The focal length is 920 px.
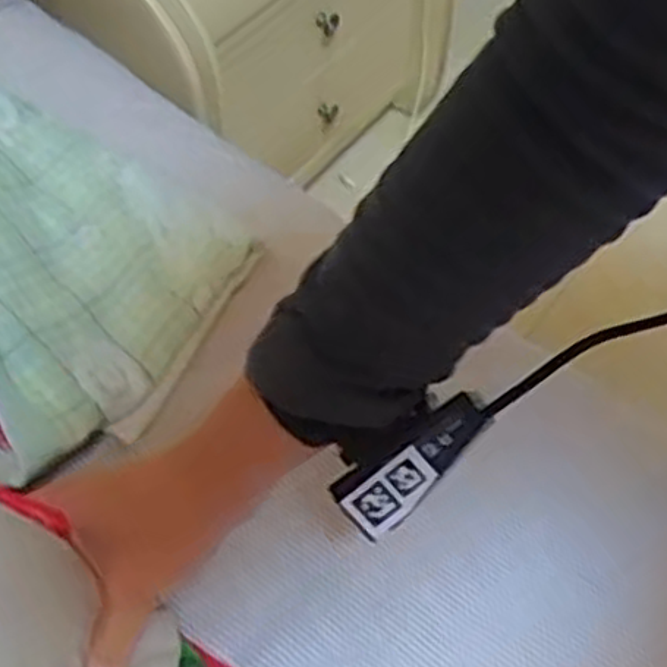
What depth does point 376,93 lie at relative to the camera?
1.201 m

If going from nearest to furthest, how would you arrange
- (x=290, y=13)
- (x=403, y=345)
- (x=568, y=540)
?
(x=403, y=345) < (x=568, y=540) < (x=290, y=13)

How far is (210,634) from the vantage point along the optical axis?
0.480 m

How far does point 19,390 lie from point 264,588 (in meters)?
0.162

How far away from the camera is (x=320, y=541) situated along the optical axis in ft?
1.659

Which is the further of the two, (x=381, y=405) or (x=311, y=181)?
(x=311, y=181)

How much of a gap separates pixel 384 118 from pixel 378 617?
0.898 metres

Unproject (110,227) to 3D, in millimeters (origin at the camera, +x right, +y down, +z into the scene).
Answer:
(-139, -67, 587)

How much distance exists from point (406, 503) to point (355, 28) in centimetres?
80.8

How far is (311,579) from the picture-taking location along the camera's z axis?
502 mm

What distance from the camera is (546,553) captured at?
52.7cm

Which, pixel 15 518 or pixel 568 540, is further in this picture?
pixel 568 540

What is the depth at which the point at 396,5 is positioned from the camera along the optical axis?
3.664 ft

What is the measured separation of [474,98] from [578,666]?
1.053 feet

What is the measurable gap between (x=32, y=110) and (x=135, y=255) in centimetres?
14.5

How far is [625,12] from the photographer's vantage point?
27.2 cm

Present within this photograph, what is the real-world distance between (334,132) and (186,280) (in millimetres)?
660

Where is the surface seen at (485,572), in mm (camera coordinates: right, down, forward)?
(85, 131, 518)

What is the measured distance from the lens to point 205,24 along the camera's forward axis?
853 mm

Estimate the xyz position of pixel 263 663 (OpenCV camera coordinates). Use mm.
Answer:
(-34, 163, 481)

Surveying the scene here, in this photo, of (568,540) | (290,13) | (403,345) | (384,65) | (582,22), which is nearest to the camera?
(582,22)

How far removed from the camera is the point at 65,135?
628mm

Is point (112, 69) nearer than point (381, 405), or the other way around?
point (381, 405)
